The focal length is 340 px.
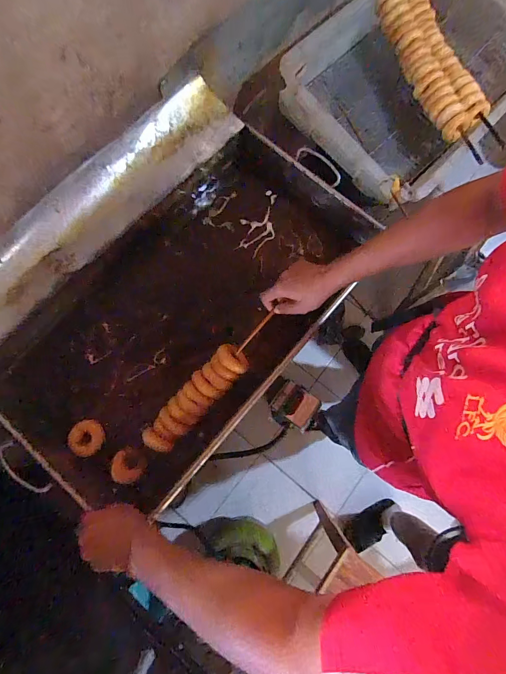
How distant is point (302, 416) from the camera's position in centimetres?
88.6

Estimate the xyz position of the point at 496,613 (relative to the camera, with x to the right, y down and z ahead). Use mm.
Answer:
(136, 154, 187)

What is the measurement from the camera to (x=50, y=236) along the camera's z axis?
727 mm

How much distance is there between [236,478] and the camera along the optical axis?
4.605ft

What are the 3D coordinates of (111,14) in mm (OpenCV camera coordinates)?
(-233, -535, 573)

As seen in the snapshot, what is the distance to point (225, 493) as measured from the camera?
4.520 feet

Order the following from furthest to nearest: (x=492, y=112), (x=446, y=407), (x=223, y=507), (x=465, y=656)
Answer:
1. (x=223, y=507)
2. (x=492, y=112)
3. (x=446, y=407)
4. (x=465, y=656)

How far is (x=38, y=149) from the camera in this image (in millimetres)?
628

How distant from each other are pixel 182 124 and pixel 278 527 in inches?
54.37

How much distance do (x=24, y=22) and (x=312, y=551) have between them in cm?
145.1

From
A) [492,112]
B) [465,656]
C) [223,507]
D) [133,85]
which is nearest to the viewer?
[465,656]

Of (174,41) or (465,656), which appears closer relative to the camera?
(465,656)

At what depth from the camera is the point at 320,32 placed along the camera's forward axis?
2.687 ft

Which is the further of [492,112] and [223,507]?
[223,507]

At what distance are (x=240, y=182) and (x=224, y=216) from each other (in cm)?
9.1

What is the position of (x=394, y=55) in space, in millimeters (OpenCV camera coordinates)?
(363, -718, 852)

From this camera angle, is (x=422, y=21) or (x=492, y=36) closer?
(x=422, y=21)

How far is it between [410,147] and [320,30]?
35.5 cm

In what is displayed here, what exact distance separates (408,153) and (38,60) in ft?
2.630

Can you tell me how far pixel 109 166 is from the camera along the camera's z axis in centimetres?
74.7

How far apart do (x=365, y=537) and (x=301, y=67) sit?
5.264 ft

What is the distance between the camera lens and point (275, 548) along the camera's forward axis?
1.104m

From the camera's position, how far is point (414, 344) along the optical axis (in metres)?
0.484
